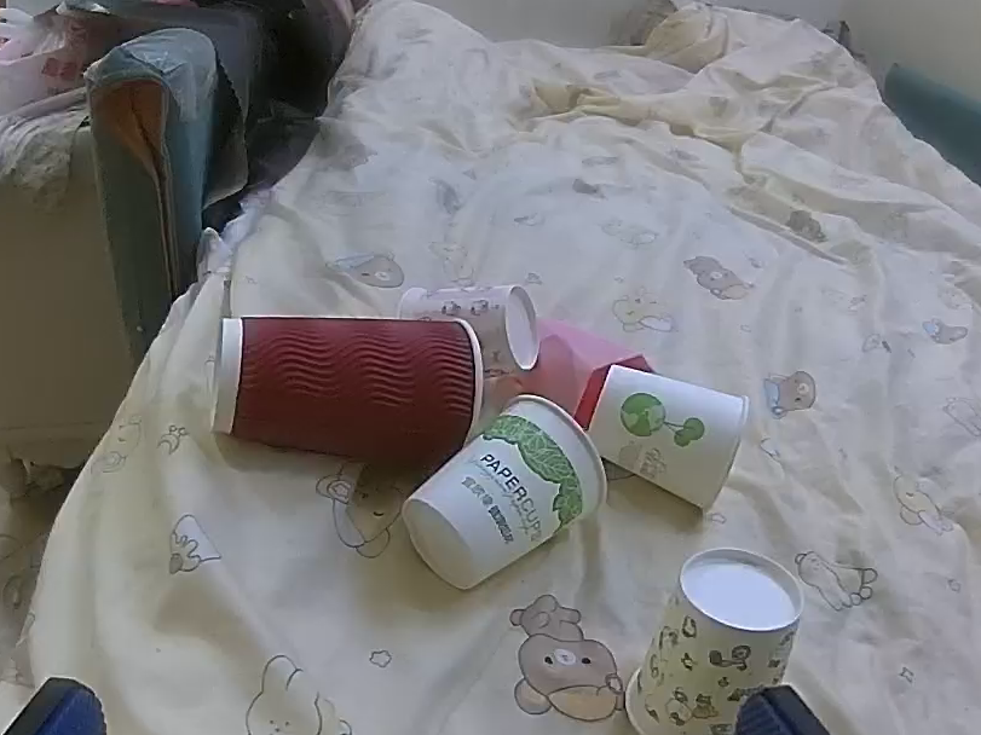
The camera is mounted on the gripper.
<question>Measured horizontally, which is nearer the left border of the photo: the patterned paper cup located at (731,619) or the red ribbed cup located at (375,391)?</question>
<answer>the red ribbed cup</answer>
<question>Suppose the image is rotated 180 degrees. Which of the patterned paper cup located at (731,619) or the red ribbed cup located at (375,391) would end up nearer the bottom edge?</question>
<answer>the red ribbed cup</answer>
<question>If a flashlight at the patterned paper cup located at (731,619) were aimed straight at the red ribbed cup located at (375,391), which way across the photo would its beam point, left or right?</question>
<answer>left</answer>
